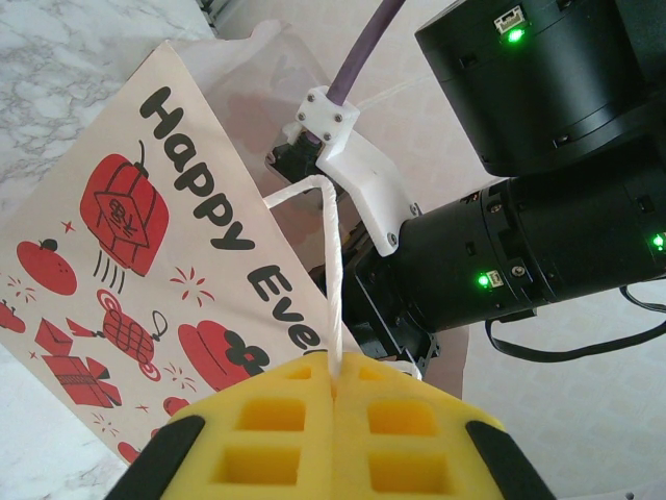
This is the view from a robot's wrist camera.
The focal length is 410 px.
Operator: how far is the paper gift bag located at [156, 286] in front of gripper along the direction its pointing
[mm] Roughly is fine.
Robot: about 92 mm
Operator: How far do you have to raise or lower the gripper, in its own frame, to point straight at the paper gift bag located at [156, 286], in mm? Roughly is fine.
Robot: down 40 mm
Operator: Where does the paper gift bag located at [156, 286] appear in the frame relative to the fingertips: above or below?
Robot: above
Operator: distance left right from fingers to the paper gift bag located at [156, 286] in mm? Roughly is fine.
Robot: left 87 mm
